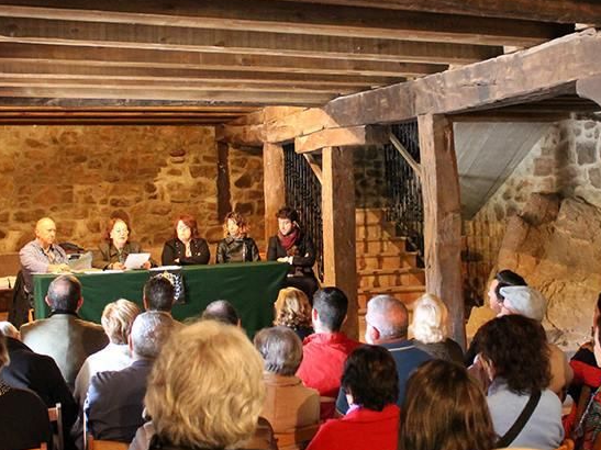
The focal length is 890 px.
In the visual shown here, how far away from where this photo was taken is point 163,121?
10.3 m

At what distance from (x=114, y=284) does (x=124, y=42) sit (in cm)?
267

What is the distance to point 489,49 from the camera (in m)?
5.70

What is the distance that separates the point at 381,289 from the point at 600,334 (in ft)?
22.7

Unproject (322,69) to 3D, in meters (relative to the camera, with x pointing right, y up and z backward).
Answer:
(0.15, 1.04, -5.95)

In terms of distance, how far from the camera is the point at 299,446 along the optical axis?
10.7ft

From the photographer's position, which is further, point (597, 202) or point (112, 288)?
point (597, 202)

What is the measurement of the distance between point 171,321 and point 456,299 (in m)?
3.24

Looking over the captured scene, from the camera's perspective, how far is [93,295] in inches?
278

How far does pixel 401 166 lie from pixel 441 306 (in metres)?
6.57

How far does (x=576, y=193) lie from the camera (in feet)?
30.8

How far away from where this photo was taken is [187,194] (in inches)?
439

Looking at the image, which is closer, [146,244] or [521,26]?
[521,26]

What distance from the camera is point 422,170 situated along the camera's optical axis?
6548mm

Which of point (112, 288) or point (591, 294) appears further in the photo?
point (591, 294)

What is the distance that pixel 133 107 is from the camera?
8.17m

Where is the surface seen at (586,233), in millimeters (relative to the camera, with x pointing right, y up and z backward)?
(2928, -86, -9017)

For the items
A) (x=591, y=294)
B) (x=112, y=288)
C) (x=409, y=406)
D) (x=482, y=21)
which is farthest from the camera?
(x=591, y=294)

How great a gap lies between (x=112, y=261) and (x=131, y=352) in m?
4.79

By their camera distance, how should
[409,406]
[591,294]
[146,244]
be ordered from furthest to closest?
[146,244] → [591,294] → [409,406]

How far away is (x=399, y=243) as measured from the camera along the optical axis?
10.5 metres

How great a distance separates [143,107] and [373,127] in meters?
2.28

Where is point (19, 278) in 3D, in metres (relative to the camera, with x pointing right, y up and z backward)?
(-2.42, -0.46, -7.87)
